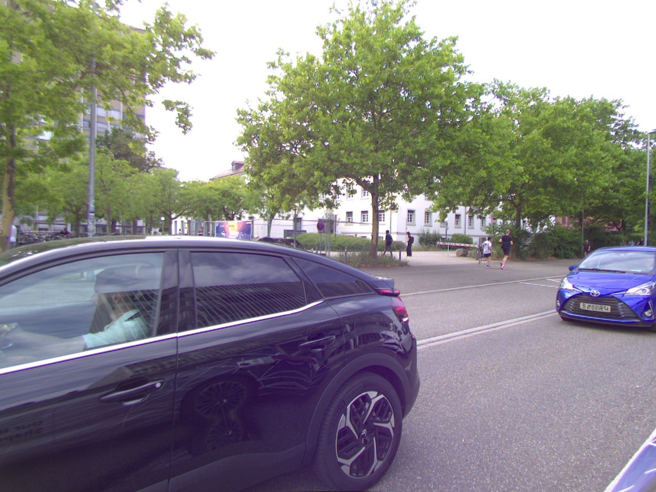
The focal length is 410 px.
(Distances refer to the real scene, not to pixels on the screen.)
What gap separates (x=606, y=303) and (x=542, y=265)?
1639 cm

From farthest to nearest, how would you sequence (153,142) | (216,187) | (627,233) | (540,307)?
(627,233), (216,187), (153,142), (540,307)

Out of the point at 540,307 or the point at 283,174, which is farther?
the point at 283,174

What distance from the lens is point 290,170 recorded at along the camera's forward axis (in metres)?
15.5

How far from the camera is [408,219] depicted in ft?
140

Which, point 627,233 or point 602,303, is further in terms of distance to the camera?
point 627,233

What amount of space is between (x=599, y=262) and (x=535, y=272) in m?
9.52

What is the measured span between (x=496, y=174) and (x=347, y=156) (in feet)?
25.8

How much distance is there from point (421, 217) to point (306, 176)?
102 ft

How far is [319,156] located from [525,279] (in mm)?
9003

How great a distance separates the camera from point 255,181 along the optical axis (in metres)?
19.8

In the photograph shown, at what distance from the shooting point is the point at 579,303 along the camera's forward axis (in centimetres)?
745

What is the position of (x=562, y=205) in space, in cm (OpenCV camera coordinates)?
(1340, -224, 2303)

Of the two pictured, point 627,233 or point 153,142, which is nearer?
point 153,142

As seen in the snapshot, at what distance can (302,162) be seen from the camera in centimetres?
1603

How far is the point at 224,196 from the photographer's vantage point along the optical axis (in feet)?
108

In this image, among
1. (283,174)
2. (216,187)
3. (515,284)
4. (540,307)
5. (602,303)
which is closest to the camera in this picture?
(602,303)

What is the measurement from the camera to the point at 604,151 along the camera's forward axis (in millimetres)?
23971

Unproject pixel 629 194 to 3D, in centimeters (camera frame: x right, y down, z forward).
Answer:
(2470, -403, 3287)

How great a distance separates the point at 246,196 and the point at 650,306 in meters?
26.0

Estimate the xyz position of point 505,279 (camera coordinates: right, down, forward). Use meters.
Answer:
(6.54, 1.16, 14.91)

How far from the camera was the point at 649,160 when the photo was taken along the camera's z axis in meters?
32.3

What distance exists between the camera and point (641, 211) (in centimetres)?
2807
